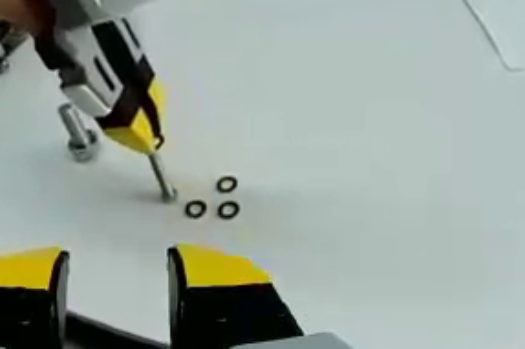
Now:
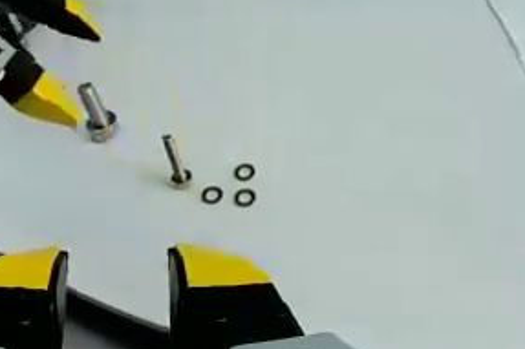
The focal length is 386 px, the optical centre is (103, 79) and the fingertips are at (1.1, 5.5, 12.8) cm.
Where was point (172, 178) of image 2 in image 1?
[159, 193]
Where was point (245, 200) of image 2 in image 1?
[228, 213]
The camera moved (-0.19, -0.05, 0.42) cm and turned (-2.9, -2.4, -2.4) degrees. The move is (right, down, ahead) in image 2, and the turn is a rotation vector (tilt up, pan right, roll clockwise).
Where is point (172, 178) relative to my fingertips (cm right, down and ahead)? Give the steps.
Match in image 1: (159, 193)
Lens distortion: small
With the camera's turn undone = (159, 193) rotated by (2.9, 2.4, 2.4) degrees = (170, 175)
Disparity in y = 175 - 178 = -3 px, too small to triangulate
Estimated depth ~ 33.7 cm
Right of the camera ~ 6.2 cm
Down from the camera ~ 8.9 cm
From the fingertips = (right, down, depth) - fingertips = (6.2, 8.9, 33.7) - (1.1, 5.5, 12.8) = (5.1, 3.4, 20.9) cm
Would closing now pinch that exact spot? no
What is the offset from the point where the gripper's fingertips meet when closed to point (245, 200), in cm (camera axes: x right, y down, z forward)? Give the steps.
Match in image 1: (228, 213)
Lens distortion: too large to triangulate
Estimated depth ~ 29.7 cm
Right of the camera ~ 11.9 cm
Down from the camera ~ 10.2 cm
From the fingertips = (right, down, depth) - fingertips = (11.9, 10.2, 29.7) - (1.1, 5.5, 12.8) = (10.8, 4.7, 16.9) cm
Would closing now pinch that exact spot? no
